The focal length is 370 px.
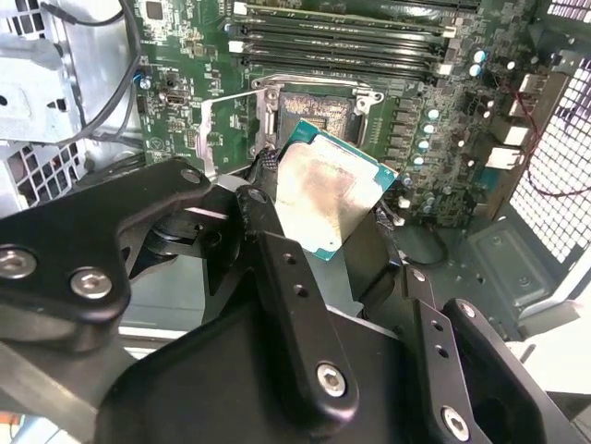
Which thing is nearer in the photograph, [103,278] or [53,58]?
[103,278]

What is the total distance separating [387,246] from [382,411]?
0.07m

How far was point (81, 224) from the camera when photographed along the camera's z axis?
70mm

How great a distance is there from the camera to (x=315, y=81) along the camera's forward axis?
27.8 centimetres

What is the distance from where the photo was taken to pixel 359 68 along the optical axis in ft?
0.90

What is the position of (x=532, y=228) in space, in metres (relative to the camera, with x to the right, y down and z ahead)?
(0.175, 0.006, 0.267)

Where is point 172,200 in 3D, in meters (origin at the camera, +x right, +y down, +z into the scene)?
(-0.030, -0.005, 0.091)

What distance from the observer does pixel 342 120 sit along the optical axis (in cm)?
29.4

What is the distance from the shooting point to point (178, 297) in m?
0.26

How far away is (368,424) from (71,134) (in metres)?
0.24

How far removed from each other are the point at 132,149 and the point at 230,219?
0.27 meters

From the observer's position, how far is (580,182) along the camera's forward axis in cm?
22.6

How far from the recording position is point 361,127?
0.30 metres

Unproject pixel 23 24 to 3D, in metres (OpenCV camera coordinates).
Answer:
(-0.183, -0.133, 0.246)

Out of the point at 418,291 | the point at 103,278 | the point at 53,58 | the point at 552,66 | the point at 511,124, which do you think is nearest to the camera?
the point at 103,278

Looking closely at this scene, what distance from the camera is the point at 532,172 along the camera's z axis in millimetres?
271

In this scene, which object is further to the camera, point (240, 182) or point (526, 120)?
point (526, 120)

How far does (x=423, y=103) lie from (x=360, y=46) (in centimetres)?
6.8

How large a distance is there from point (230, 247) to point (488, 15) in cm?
25.8

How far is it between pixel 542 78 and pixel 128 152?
34.1 centimetres

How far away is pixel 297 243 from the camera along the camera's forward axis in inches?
3.69

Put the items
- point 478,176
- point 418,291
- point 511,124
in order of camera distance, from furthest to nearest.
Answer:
point 478,176, point 511,124, point 418,291

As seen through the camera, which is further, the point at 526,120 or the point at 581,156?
the point at 526,120
